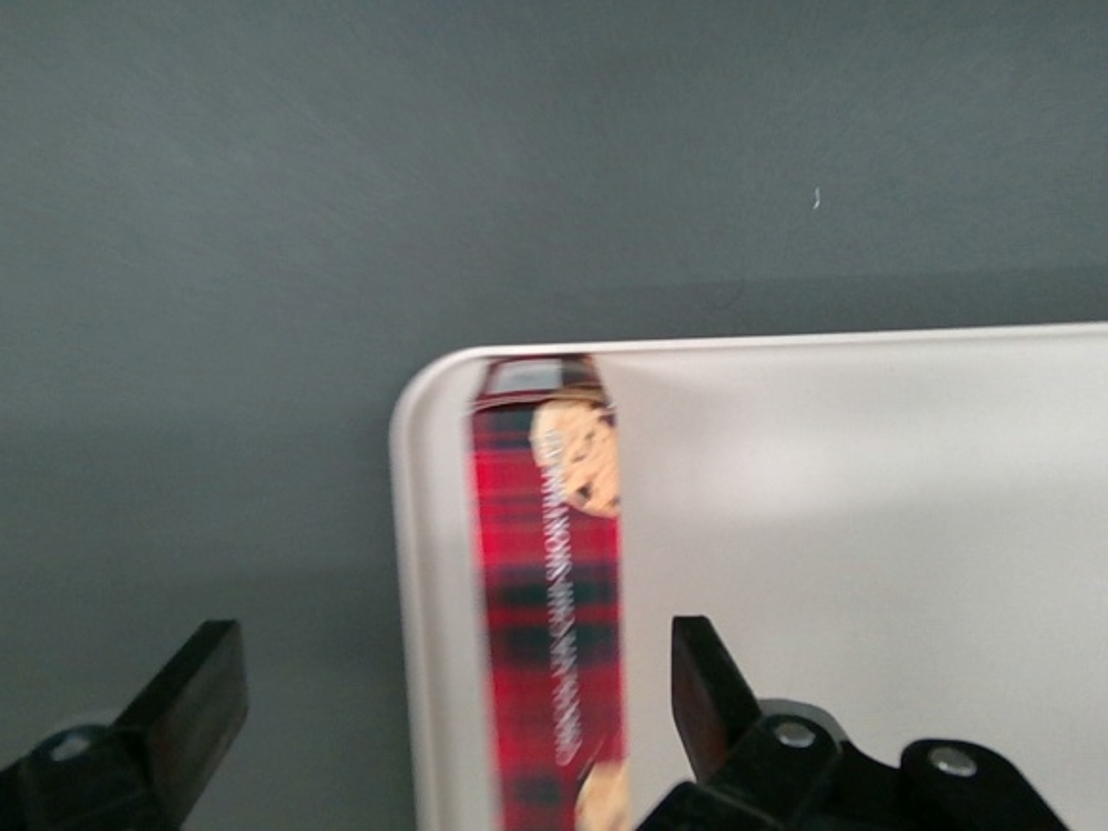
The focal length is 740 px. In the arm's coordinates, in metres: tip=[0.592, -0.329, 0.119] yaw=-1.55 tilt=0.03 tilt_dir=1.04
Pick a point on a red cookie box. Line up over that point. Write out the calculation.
Red cookie box: at (549, 625)
Going straight down, the gripper lands at: (462, 568)
Gap right in the image ~ 0.023 m
Gap up in the image ~ -0.015 m
Image right, in the arm's axes = (cos(yaw), sin(yaw)) = (cos(-1.55), sin(-1.55)) = (0.021, -1.000)
Image up, in the arm's axes = (-sin(yaw), cos(yaw)) = (1.000, 0.021)
Move = gap right * image right + gap up * image up = 0.023 * (0.021, -1.000) + (-0.015) * (1.000, 0.021) = (-0.015, -0.023) m
New position = tip + move = (0.592, -0.329) + (-0.015, -0.023) = (0.577, -0.352) m
Length of the move = sqrt((-0.015)**2 + (-0.023)**2) = 0.027 m
Lined up to begin with (within 0.02 m)? 0.027 >= 0.02, so no
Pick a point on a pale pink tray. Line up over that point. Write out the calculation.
Pale pink tray: at (843, 492)
Going straight down, the gripper lands at: (462, 568)
Gap right in the image ~ 0.131 m
Gap up in the image ~ -0.002 m
Image right, in the arm's axes = (cos(yaw), sin(yaw)) = (cos(-1.55), sin(-1.55)) = (0.021, -1.000)
Image up, in the arm's axes = (-sin(yaw), cos(yaw)) = (1.000, 0.021)
Move = gap right * image right + gap up * image up = 0.131 * (0.021, -1.000) + (-0.002) * (1.000, 0.021) = (0.001, -0.131) m
New position = tip + move = (0.592, -0.329) + (0.001, -0.131) = (0.593, -0.460) m
Length of the move = sqrt(0.001**2 + (-0.131)**2) = 0.131 m
Lined up to begin with (within 0.02 m)? 0.131 >= 0.02, so no
